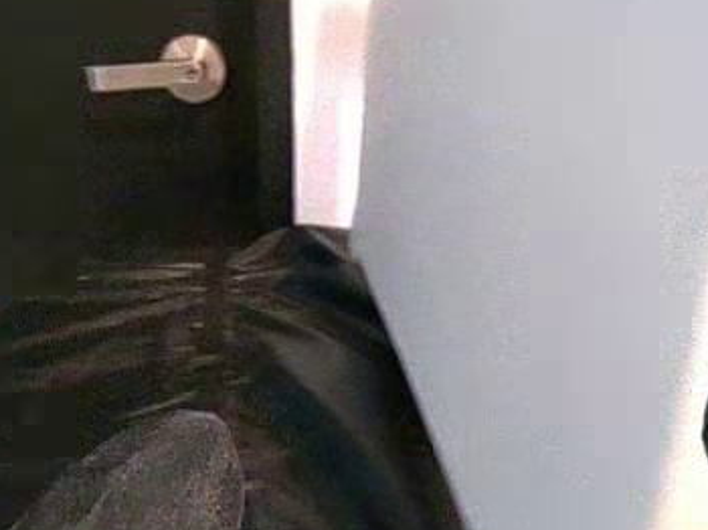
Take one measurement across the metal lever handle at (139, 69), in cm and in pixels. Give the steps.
Actual size ≈ 13.2 cm
Edges: (85, 69), (225, 69)
Size in the image = 225 - 85 = 140 px
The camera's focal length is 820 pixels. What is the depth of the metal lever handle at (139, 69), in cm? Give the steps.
Depth = focal length * actual size / size in the image = 820 * 13.2 / 140 = 77.3 cm
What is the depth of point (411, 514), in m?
0.306
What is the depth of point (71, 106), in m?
0.797
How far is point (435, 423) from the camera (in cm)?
33.3
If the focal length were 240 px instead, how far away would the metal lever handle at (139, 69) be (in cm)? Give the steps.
Depth = focal length * actual size / size in the image = 240 * 13.2 / 140 = 22.6 cm
